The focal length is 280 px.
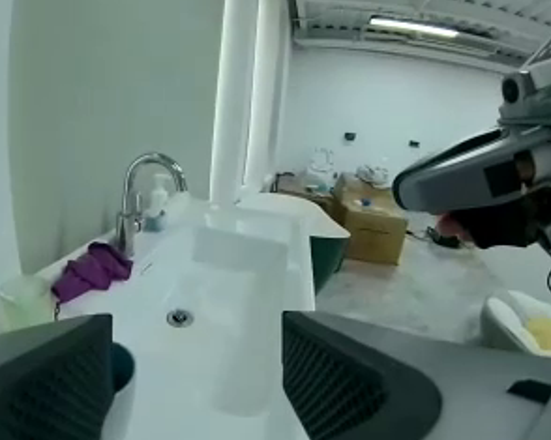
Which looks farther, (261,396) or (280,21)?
(280,21)

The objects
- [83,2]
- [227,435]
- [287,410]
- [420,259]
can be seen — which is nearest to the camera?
[227,435]

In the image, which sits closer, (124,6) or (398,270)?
(124,6)

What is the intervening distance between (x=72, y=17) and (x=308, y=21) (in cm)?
429.8

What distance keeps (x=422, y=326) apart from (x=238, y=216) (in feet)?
5.418

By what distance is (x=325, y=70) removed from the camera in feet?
13.514

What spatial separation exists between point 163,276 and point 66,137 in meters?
0.438

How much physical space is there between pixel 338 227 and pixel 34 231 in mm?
1464

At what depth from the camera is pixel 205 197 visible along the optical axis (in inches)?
69.26

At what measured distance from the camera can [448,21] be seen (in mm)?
3103

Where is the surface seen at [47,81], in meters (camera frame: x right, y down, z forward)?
(-0.493, -0.300, 0.442)

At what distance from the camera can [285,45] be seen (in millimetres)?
3241

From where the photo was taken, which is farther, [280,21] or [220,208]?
[280,21]

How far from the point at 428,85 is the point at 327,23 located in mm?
1854

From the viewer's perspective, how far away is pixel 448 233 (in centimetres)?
21.8

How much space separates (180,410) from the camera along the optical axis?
0.423 meters

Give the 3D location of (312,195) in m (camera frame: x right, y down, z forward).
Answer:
(0.330, -0.214, 2.568)

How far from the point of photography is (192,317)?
67.6cm

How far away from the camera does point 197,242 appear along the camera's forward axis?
88.7 centimetres

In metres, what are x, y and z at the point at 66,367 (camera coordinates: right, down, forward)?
(-0.055, 0.044, 0.062)

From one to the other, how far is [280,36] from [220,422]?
346.5cm

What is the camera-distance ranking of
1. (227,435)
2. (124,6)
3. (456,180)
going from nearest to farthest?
(456,180), (227,435), (124,6)

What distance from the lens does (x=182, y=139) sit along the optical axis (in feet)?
4.093
